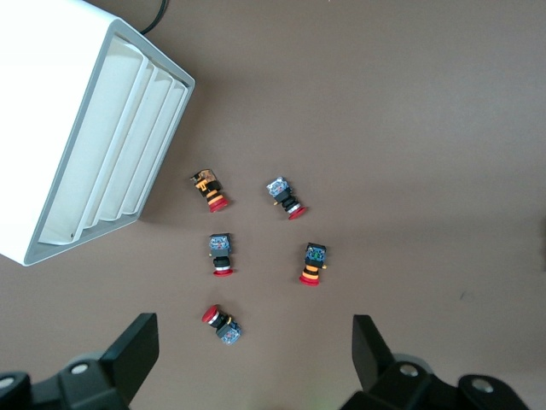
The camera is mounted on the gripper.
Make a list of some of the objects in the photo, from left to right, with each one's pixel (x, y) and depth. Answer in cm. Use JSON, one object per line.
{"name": "white plastic box", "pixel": [91, 109], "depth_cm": 35.0}
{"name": "small toy figure", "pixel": [205, 181], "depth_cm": 58.8}
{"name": "small toy figure", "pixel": [219, 244], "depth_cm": 61.1}
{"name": "small toy figure", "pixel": [227, 330], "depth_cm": 64.4}
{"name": "small toy figure", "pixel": [280, 190], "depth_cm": 59.3}
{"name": "small toy figure", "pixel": [315, 260], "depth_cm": 60.7}

